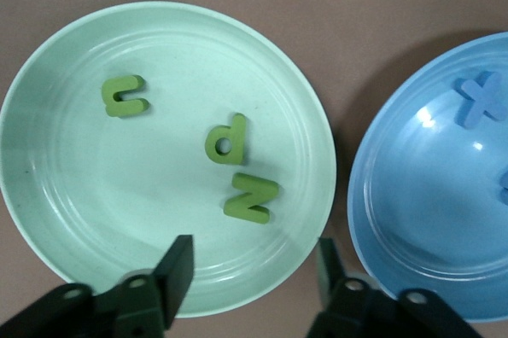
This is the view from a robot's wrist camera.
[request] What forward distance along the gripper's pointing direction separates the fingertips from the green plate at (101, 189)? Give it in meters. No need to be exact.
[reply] 0.06 m
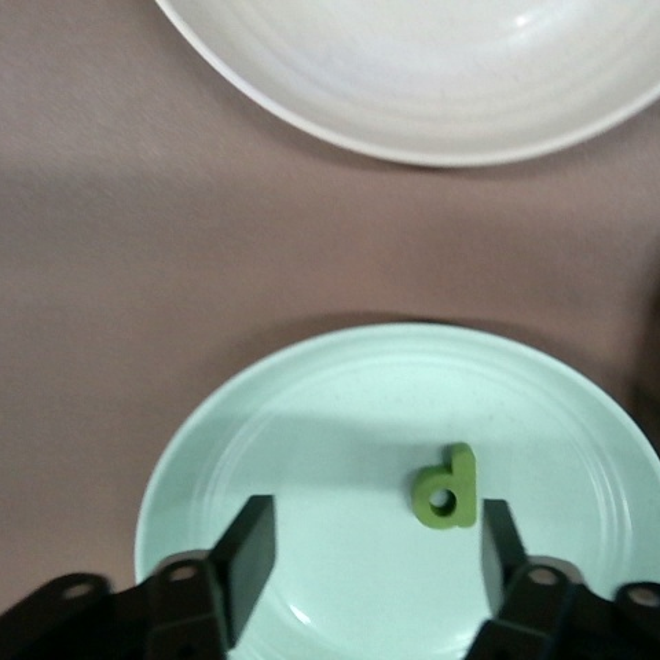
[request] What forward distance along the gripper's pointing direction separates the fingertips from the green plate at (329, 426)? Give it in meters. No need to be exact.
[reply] 0.03 m
